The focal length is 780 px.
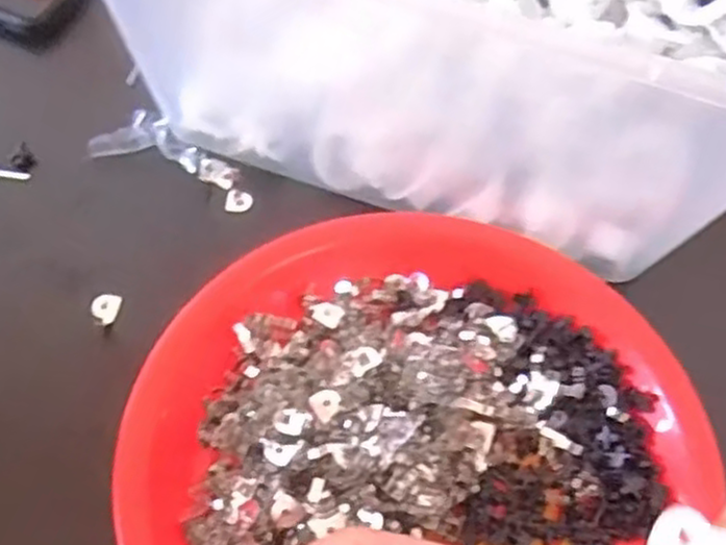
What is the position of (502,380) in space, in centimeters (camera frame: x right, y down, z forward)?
(6.0, 4.8, 33.8)

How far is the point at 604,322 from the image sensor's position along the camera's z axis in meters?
0.344

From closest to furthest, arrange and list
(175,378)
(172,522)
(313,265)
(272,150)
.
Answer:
1. (172,522)
2. (175,378)
3. (313,265)
4. (272,150)

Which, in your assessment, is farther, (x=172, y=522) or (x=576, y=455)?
(x=576, y=455)

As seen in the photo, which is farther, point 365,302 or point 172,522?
point 365,302

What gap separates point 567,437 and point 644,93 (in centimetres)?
16.2

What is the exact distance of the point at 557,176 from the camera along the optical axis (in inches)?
14.92

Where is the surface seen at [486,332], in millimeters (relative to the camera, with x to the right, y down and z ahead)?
(54, 28, 346)

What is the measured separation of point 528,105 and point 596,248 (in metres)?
0.073

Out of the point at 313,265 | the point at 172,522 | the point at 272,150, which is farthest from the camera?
the point at 272,150

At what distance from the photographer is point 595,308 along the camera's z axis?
1.136 feet

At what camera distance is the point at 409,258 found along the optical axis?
36.1cm

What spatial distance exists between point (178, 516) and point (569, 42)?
10.65 inches

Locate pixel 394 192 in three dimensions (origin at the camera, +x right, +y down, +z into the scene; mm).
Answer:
(14, -37, 378)

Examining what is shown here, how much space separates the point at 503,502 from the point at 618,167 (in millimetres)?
167

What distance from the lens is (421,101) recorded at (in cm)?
38.2

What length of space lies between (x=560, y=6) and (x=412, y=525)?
9.50 inches

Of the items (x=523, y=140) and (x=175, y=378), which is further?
(x=523, y=140)

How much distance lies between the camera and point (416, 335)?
0.343 metres

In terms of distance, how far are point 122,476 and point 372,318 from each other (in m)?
0.127

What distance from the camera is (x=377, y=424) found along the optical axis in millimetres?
307

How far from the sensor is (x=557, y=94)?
376mm

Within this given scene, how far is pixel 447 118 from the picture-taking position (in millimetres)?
379
